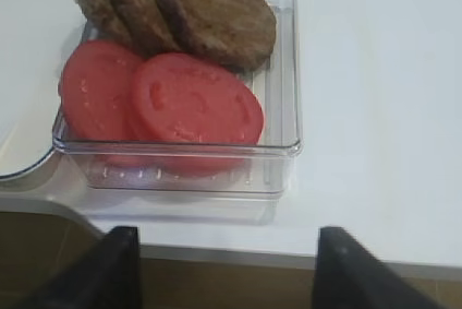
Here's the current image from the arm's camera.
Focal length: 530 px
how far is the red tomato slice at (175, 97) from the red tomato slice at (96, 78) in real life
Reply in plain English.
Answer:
I'd say 47 millimeters.
